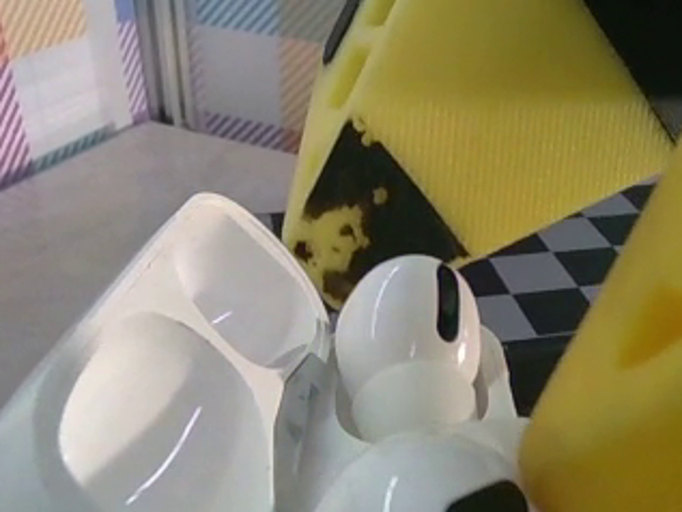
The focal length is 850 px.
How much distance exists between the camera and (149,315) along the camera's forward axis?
0.069 metres

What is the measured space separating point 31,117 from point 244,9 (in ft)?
0.696

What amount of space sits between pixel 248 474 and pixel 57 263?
21.26 inches

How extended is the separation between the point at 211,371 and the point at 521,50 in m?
0.069

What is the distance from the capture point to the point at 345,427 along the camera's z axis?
0.074m

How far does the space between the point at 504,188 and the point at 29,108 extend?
0.676 m

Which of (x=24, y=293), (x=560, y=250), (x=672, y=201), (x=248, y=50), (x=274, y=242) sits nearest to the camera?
(x=672, y=201)

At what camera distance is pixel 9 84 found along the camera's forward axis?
2.297 feet

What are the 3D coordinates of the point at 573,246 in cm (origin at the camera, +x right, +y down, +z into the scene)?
(14.1, -0.6, 50.4)

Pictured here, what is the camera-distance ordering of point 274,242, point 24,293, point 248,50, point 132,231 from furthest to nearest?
point 248,50 > point 132,231 > point 24,293 > point 274,242

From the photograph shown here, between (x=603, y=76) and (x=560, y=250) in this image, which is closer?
(x=603, y=76)

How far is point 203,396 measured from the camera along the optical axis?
6.7 centimetres

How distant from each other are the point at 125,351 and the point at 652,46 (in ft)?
0.306

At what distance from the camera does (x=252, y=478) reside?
62mm

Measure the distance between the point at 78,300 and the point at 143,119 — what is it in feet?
1.182

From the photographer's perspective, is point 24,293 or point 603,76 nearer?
point 603,76

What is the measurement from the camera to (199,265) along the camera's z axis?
8.3 cm

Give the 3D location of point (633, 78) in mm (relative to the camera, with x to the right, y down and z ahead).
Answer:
(43, -26, 122)

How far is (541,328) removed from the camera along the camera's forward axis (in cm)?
42.7

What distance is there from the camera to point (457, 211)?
0.384 feet

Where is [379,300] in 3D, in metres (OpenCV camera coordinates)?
(0.004, 0.004, 0.082)

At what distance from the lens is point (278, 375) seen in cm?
7.7

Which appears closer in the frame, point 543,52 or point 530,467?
point 530,467
